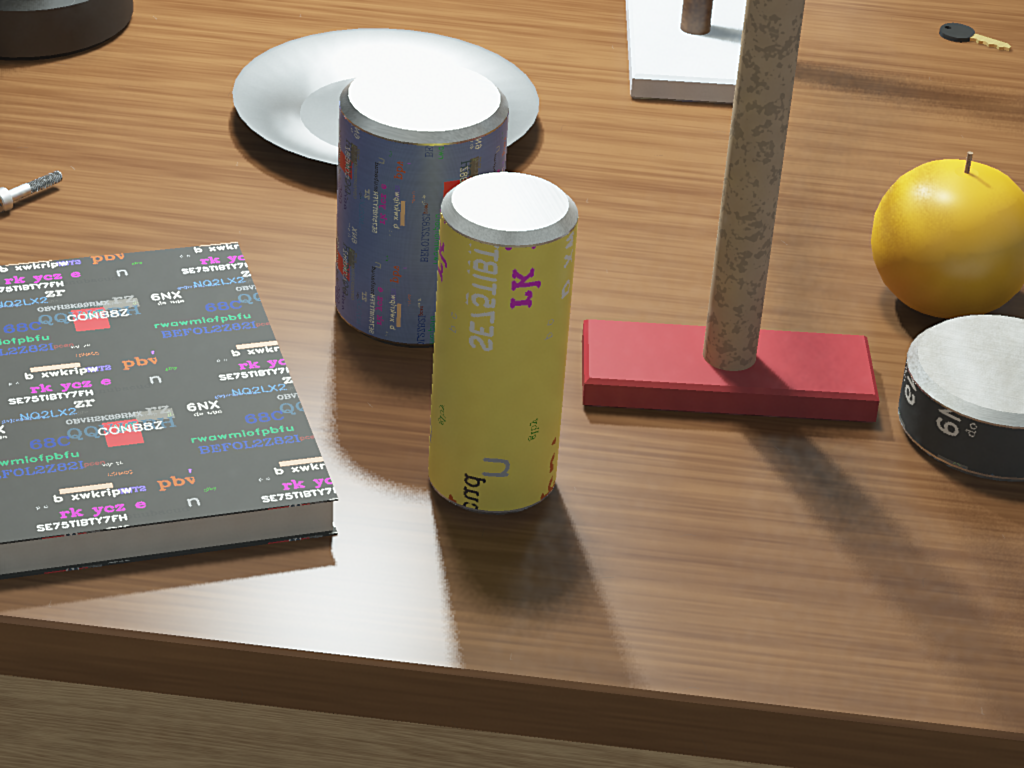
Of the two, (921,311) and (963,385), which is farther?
(921,311)

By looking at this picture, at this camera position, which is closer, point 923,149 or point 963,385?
point 963,385

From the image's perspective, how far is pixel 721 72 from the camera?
1298 mm

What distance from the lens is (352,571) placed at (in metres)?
0.947

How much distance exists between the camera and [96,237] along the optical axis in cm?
114.6

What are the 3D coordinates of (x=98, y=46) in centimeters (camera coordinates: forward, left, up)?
(131.4, 22.5, 18.4)

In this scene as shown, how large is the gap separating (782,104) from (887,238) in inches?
5.62

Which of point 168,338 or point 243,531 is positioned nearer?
point 243,531

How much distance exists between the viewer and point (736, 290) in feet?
3.387

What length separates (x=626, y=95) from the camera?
1302mm

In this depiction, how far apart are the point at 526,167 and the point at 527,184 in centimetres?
29.1

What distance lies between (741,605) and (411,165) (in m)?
0.238

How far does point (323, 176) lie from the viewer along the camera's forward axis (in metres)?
1.208

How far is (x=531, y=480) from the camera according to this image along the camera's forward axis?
97.5 cm

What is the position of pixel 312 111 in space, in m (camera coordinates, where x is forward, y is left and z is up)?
(1.257, 0.104, 0.142)

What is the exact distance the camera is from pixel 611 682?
35.48 inches

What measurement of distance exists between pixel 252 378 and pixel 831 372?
25.3 centimetres

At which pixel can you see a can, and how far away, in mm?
[500,341], 931 mm

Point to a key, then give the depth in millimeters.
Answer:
(968,35), 1384 millimeters
